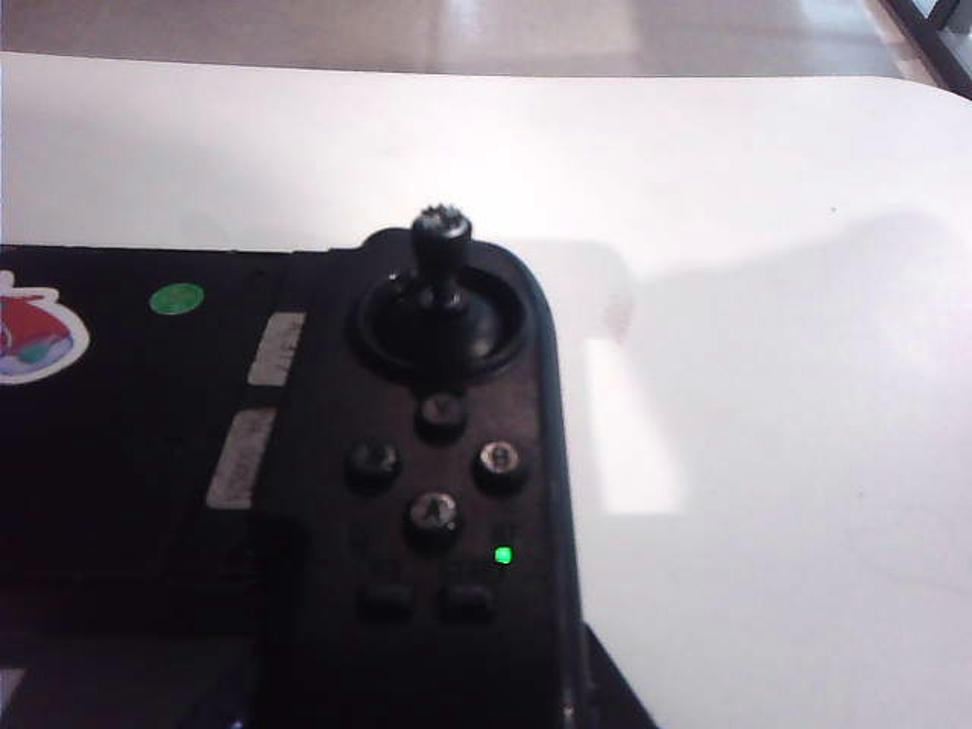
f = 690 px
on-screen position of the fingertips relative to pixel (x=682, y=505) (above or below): below
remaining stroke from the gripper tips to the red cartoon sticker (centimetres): 4.3
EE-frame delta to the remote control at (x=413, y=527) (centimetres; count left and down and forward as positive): +0.1, -2.0, -0.1
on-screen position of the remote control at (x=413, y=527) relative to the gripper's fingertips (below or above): above
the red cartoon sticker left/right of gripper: left
